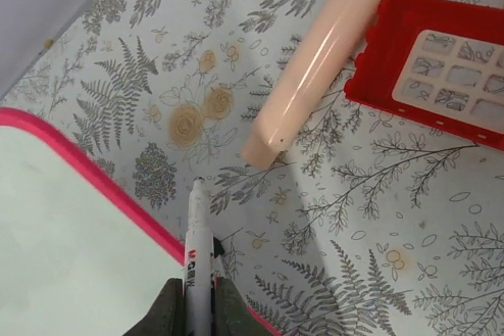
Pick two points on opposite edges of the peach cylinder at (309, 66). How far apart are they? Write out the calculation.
Real size ≈ 3.2 cm
Opposite edges: (292, 54), (332, 81)
Size in the image = sqrt((332 - 292)^2 + (81 - 54)^2) = 48 px
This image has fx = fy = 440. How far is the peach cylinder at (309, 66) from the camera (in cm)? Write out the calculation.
Depth = focal length * real size / size in the image = 440 * 3.2 / 48 = 29.3 cm
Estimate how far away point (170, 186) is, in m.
0.41
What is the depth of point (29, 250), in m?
0.23
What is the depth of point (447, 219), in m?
0.27
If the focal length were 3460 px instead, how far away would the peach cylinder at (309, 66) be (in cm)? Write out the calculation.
Depth = focal length * real size / size in the image = 3460 * 3.2 / 48 = 230.7 cm
